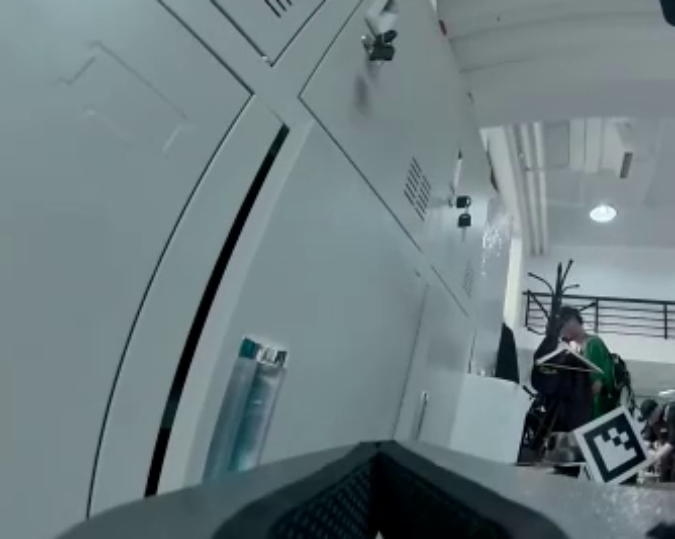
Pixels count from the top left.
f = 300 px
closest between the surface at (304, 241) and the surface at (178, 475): the surface at (178, 475)
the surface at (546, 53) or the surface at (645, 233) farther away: the surface at (645, 233)
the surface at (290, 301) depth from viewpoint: 22cm
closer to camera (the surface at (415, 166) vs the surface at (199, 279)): the surface at (199, 279)
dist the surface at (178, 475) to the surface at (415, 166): 40cm
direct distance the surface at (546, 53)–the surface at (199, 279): 192cm
